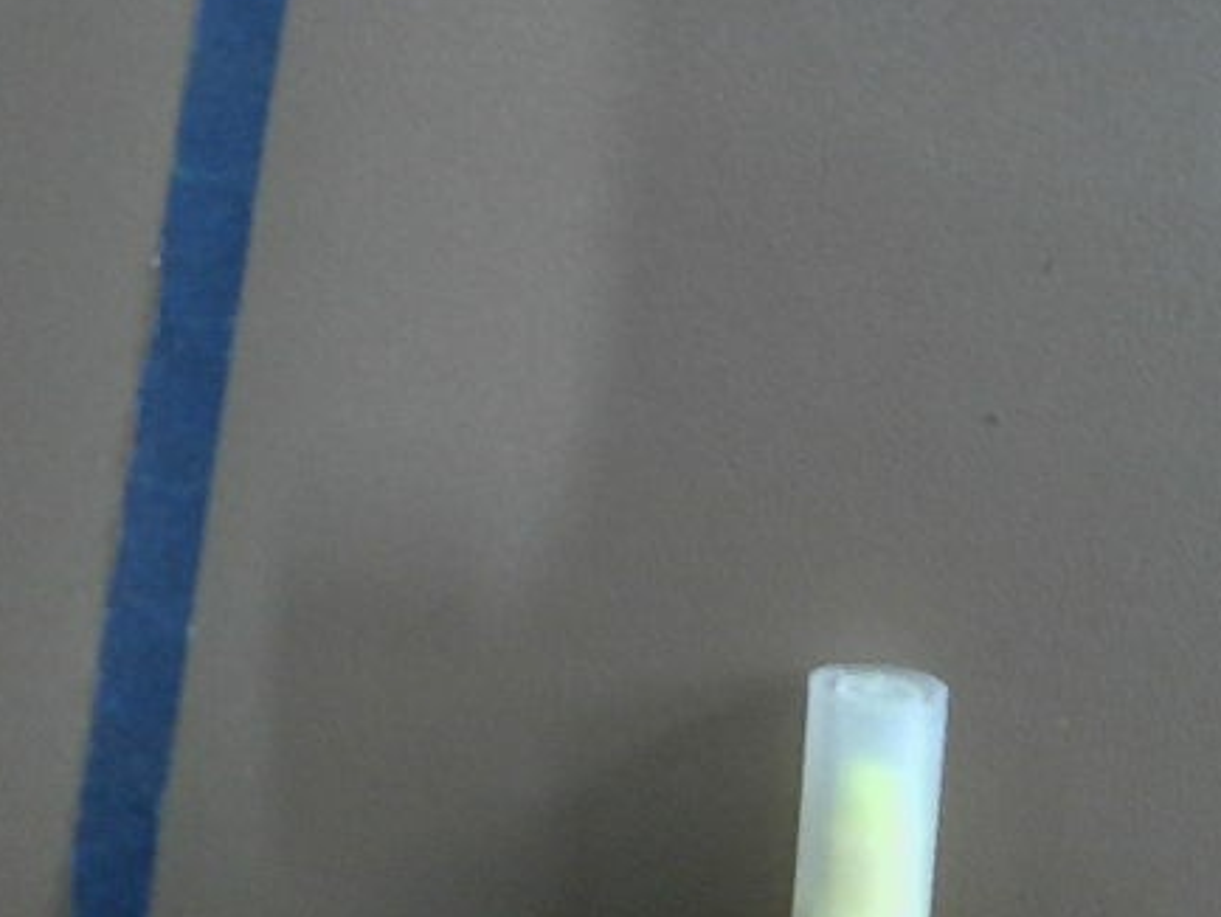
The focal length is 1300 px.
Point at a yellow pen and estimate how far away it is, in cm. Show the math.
Location: (873, 766)
Opposite edges: (797, 847), (931, 857)
Size in the image = sqrt((931 - 797)^2 + (857 - 847)^2) = 134 px
Physical size: about 1.5 cm
Depth = focal length * physical size / size in the image = 1300 * 1.5 / 134 = 14.6 cm
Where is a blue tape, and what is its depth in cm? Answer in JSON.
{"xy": [209, 206], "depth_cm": 15.0}
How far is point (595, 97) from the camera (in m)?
0.15
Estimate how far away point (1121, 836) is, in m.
0.16
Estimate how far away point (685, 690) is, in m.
0.15
